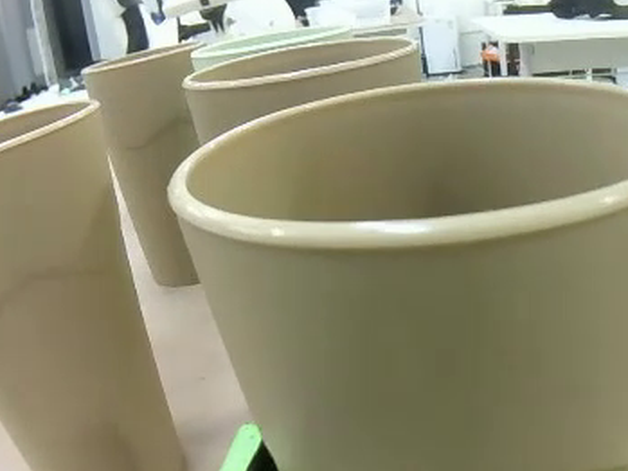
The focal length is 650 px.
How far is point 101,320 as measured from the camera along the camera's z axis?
0.739 ft

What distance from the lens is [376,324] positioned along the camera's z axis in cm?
6.3

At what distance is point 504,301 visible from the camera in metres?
0.06

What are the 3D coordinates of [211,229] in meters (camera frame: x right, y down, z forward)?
(-0.011, -0.001, 0.070)

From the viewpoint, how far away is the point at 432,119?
0.12m

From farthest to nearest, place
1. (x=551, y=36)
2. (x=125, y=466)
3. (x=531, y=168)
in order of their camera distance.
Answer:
(x=551, y=36)
(x=125, y=466)
(x=531, y=168)

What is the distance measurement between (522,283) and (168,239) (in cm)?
40.9

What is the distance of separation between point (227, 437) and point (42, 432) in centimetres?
9.5

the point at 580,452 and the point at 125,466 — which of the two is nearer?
the point at 580,452

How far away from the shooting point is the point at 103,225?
8.78 inches

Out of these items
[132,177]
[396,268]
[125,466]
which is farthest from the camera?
[132,177]

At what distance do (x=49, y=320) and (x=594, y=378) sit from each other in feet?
0.62

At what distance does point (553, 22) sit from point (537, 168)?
188.0cm

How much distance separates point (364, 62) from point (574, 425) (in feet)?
0.51

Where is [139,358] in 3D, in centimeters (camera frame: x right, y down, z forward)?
(-7.0, 4.8, 24.6)

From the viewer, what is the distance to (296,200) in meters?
0.12

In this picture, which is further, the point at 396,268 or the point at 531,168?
the point at 531,168

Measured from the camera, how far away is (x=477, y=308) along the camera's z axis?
0.197 ft

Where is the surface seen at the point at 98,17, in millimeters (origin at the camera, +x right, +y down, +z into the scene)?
(-2190, -2155, 5978)

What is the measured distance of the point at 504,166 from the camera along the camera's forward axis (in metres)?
0.12

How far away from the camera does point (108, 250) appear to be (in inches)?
8.89

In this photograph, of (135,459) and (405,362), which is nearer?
(405,362)

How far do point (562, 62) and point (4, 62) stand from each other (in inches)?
213.13
